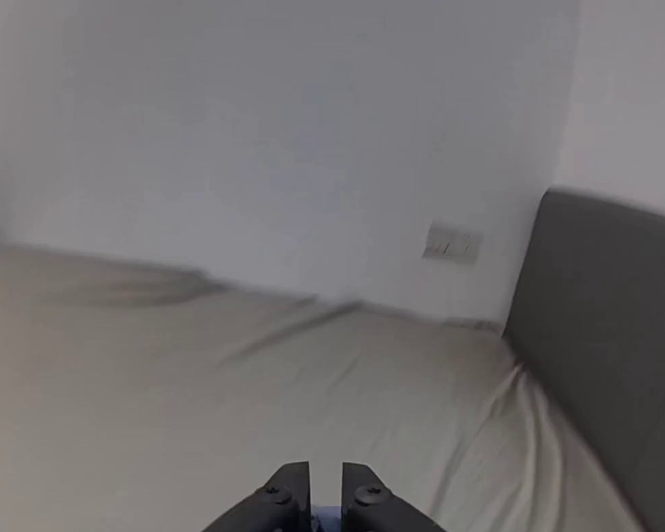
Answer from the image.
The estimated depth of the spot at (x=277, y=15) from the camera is 104.4 centimeters.
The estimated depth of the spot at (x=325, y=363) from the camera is 86.6 centimeters.
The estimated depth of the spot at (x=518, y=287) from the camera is 115.9 centimeters.
